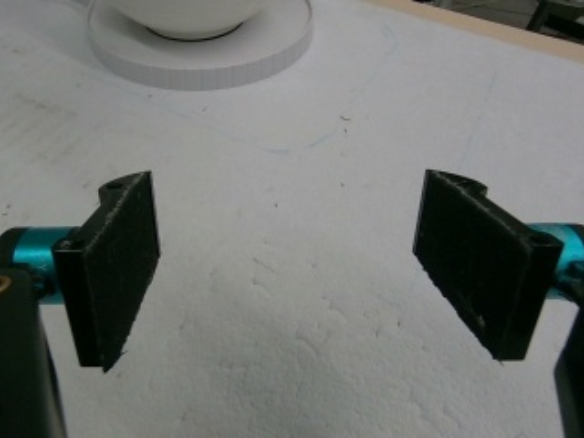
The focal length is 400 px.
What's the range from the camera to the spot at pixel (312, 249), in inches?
Roughly 7.1 inches.
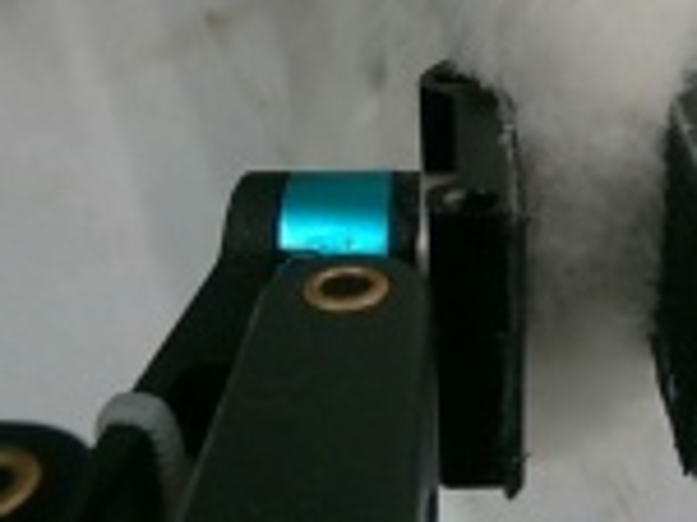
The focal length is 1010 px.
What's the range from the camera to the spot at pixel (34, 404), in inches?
Roughly 7.8 inches.
